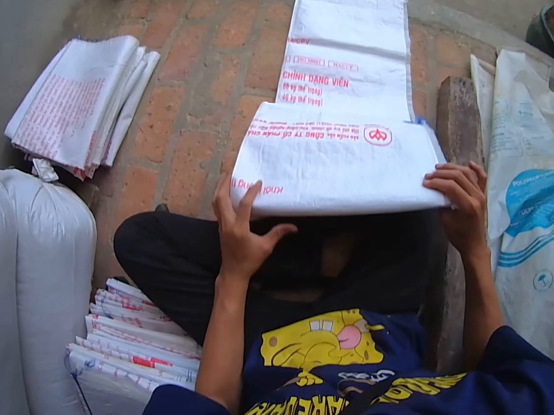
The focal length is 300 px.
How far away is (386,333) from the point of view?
40.6cm

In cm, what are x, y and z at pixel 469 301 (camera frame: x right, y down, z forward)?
(29.5, 15.4, 38.1)

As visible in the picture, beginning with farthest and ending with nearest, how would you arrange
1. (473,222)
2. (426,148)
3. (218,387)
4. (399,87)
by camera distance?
(399,87)
(426,148)
(218,387)
(473,222)

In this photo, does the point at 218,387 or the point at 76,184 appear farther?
the point at 76,184

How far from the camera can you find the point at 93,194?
0.63m

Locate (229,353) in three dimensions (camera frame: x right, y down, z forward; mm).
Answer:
(-78, 229, 424)

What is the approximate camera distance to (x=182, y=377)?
472 mm

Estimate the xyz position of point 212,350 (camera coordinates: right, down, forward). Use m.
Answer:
(-0.104, 0.226, 0.426)

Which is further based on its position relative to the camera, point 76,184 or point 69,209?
point 76,184

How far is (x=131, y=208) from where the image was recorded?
0.66m

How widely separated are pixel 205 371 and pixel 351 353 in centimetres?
22.8

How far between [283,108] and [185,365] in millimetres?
532

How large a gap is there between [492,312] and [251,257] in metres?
0.38

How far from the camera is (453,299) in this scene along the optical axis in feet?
1.68

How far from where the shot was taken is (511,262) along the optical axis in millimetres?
463

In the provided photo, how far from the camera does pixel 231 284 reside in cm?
44.7

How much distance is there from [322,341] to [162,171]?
509 mm

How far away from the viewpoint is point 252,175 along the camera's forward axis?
462mm

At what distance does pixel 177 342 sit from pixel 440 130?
752 millimetres

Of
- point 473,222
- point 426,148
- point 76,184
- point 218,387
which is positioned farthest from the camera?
point 76,184

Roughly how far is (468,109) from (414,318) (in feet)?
1.60

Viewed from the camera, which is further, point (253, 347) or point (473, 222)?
point (253, 347)

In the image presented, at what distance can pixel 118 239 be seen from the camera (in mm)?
473
